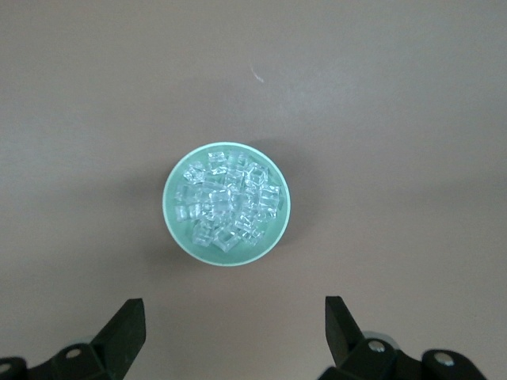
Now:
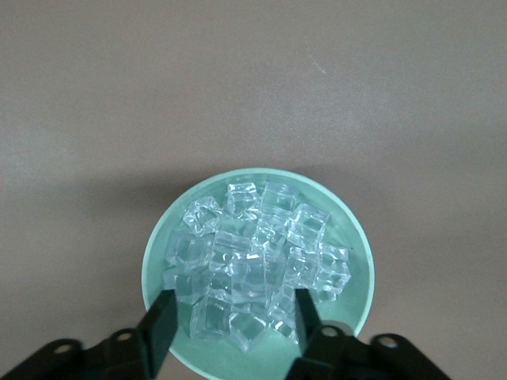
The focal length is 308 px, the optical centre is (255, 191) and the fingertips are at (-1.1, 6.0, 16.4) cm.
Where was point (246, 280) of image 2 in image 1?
[220, 206]
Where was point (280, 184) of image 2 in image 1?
[238, 151]
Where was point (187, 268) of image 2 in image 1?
[187, 202]
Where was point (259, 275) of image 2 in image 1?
[226, 201]
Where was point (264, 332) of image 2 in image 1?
[234, 238]
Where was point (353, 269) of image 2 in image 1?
[281, 198]
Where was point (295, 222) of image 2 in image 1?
[249, 173]
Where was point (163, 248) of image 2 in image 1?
[173, 191]
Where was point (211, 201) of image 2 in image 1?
[198, 164]
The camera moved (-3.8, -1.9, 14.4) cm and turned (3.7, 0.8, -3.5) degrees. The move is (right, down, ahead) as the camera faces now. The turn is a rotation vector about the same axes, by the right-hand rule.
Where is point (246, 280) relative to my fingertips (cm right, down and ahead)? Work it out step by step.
Same point in image 1: (220, 206)
Lens distortion: small
With the camera's turn undone = (220, 206) rotated by (-3.7, -0.8, 3.5) degrees = (214, 224)
Shift in y = 224 - 280 = -56 px
Pixels from centre = 224 - 191 = 33 px
Depth = (focal length × move down - pixels from centre × move ahead) / shift = (308 × (-1.9) - 33 × 14.4) / (-56) = (-585.2 - 475.2) / (-56) = -1060.4 / (-56) = 18.9 cm
Right of the camera = (x - centre x) × depth / focal length = (246 - 255) × 18.9 / 308 = -0.6 cm
Down from the camera = (y - centre y) × depth / focal length = (280 - 191) × 18.9 / 308 = 5.5 cm
From the fingertips = (right, down, depth) - fingertips = (-0.6, 5.5, 18.9) - (-1.1, 6.0, 16.4) = (0.5, -0.5, 2.5) cm
Between the fingers? no
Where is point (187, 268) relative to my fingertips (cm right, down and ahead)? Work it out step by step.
Same point in image 1: (187, 202)
Lens distortion: small
With the camera's turn undone = (187, 202) rotated by (-3.7, -0.8, 3.5) degrees = (181, 218)
Shift in y = 218 - 268 = -50 px
Pixels from centre = 218 - 191 = 27 px
Depth = (focal length × move down - pixels from centre × move ahead) / shift = (308 × (-1.9) - 27 × 14.4) / (-50) = (-585.2 - 388.8) / (-50) = -974 / (-50) = 19.5 cm
Right of the camera = (x - centre x) × depth / focal length = (187 - 255) × 19.5 / 308 = -4.3 cm
Down from the camera = (y - centre y) × depth / focal length = (268 - 191) × 19.5 / 308 = 4.9 cm
From the fingertips = (right, down, depth) - fingertips = (-4.3, 4.9, 19.5) - (-1.1, 6.0, 16.4) = (-3.2, -1.1, 3.1) cm
Between the fingers? no
